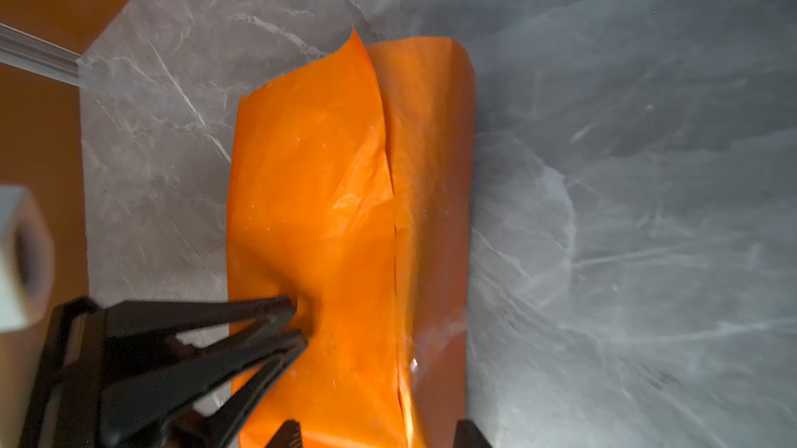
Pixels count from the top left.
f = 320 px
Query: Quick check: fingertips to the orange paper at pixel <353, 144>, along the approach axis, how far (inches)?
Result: 4
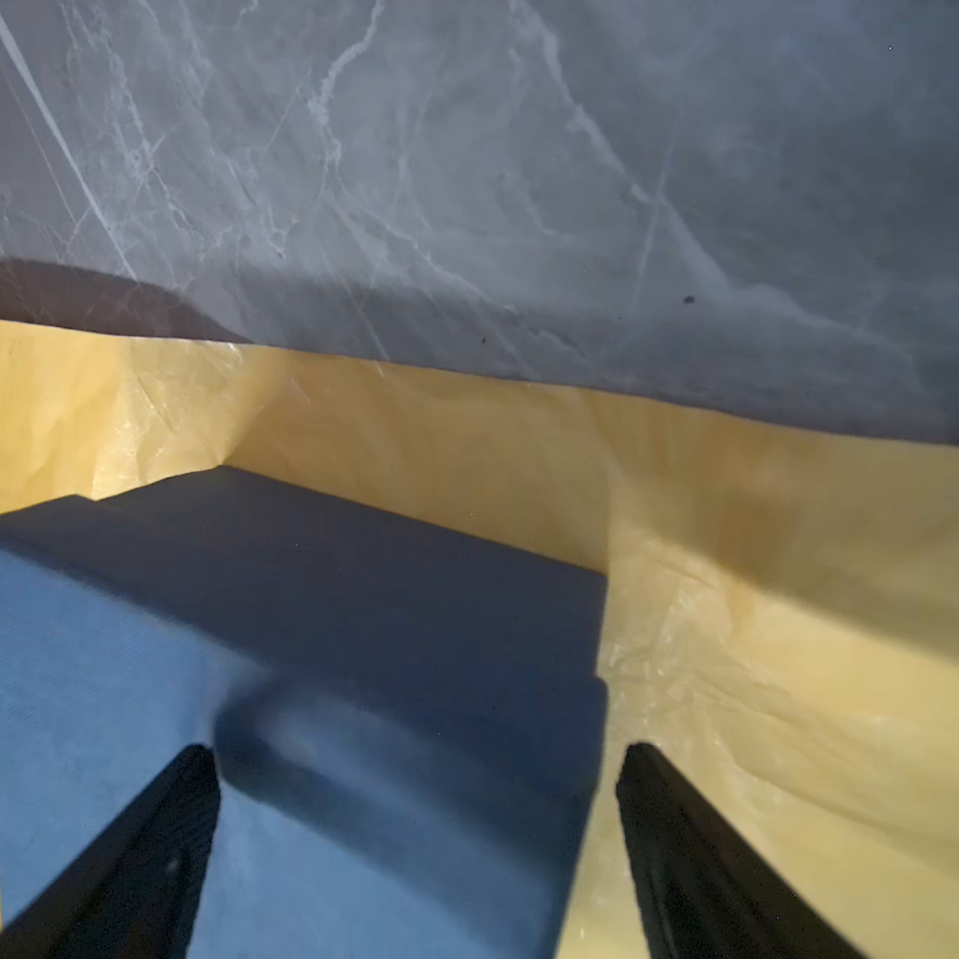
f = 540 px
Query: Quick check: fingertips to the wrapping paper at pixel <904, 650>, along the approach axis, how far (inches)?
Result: 1
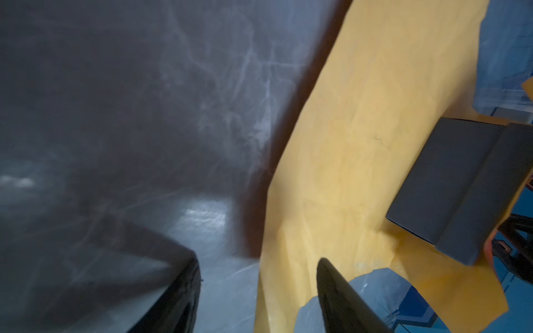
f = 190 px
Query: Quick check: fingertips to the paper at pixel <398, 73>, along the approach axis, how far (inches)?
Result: 3
